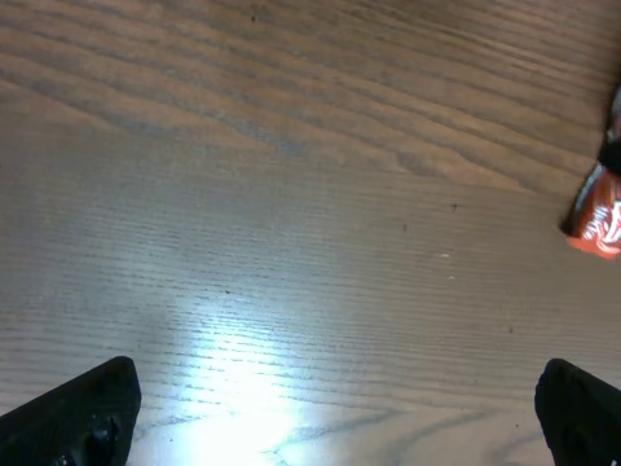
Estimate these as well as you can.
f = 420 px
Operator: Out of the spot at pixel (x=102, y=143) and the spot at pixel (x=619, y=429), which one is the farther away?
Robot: the spot at pixel (x=102, y=143)
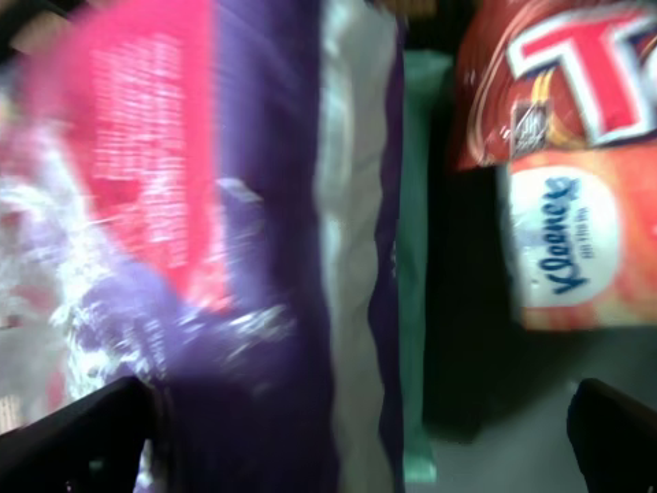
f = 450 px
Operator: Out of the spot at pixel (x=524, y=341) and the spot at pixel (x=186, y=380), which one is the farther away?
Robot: the spot at pixel (x=524, y=341)
